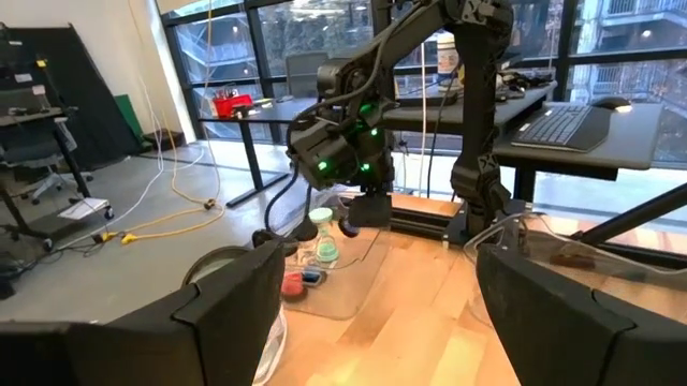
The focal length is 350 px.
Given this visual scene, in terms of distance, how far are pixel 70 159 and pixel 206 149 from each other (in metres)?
1.734

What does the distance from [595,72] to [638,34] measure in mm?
346

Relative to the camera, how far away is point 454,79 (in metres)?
1.316

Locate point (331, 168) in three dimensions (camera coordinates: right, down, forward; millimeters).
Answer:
(-20, -35, 442)

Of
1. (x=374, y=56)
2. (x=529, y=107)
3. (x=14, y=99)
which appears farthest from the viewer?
(x=14, y=99)

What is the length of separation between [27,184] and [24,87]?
128.5cm

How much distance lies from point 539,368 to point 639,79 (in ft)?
11.921

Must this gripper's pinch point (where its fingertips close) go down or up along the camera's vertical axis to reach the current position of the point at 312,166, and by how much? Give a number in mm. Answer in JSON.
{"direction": "up", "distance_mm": 56}

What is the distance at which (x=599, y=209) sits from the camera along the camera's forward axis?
2.316 metres

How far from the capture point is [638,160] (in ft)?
2.573

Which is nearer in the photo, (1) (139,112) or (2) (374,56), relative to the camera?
(2) (374,56)

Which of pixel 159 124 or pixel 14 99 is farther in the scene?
pixel 159 124

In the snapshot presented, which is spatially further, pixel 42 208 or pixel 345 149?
pixel 42 208

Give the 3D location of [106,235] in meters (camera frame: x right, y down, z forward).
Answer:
(-1.937, 0.313, 2.780)

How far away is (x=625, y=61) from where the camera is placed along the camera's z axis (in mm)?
2734

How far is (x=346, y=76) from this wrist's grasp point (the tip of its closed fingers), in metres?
0.356

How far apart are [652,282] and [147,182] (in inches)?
168.57

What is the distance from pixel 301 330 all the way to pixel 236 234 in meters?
2.202

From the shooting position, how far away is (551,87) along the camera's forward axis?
4.180ft

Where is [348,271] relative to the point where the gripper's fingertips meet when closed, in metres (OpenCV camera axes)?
(-0.007, 0.121, 0.540)

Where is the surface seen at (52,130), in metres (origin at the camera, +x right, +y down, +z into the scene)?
(-2.514, -0.567, 2.932)

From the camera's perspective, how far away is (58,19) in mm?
4036

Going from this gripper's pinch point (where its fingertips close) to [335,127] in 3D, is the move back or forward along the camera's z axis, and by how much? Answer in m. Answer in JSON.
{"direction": "forward", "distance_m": 0.327}

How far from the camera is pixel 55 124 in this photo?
9.531 feet

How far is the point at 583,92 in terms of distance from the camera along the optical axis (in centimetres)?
295.7

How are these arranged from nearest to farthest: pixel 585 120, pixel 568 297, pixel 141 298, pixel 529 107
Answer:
pixel 568 297 → pixel 585 120 → pixel 529 107 → pixel 141 298

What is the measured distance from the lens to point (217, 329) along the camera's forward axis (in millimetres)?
65
